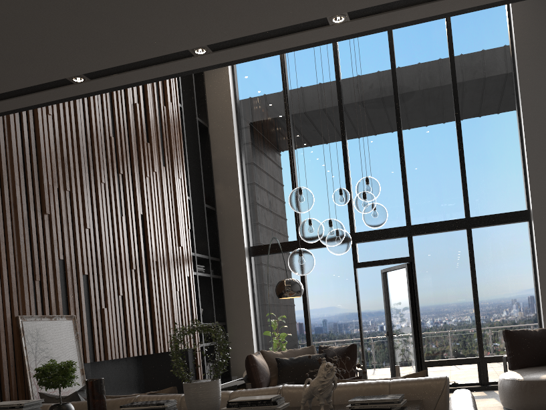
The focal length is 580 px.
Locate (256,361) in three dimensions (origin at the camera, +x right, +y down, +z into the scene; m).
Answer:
(-0.19, 1.83, 6.71)

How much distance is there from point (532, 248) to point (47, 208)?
645 centimetres

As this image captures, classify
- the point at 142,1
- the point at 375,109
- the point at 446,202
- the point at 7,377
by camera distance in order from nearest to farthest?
the point at 142,1
the point at 7,377
the point at 446,202
the point at 375,109

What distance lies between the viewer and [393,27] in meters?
3.20

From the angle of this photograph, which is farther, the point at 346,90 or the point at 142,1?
the point at 346,90

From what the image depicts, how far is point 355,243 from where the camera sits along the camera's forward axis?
903 centimetres

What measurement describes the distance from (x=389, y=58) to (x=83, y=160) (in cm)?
539

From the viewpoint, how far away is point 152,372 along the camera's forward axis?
7183 millimetres

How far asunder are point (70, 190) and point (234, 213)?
4054 mm

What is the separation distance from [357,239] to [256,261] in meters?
1.70

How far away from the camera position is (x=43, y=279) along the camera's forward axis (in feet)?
16.5

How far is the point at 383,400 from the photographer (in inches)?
112

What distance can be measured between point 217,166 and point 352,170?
7.13 ft

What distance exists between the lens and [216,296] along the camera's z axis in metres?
9.33

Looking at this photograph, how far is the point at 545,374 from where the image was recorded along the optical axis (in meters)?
5.99

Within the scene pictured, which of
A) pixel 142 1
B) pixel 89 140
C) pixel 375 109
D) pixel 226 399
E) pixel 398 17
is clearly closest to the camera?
pixel 142 1

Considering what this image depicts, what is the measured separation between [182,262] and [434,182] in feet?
13.0

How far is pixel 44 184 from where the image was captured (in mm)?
5269

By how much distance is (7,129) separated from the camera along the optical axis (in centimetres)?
501

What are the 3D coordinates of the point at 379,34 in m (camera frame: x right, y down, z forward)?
(1.65, -2.58, 9.60)

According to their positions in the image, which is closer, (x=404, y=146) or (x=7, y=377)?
(x=7, y=377)

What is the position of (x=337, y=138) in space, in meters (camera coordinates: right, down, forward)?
(1.01, -1.02, 9.51)

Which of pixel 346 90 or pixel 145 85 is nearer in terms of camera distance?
pixel 145 85
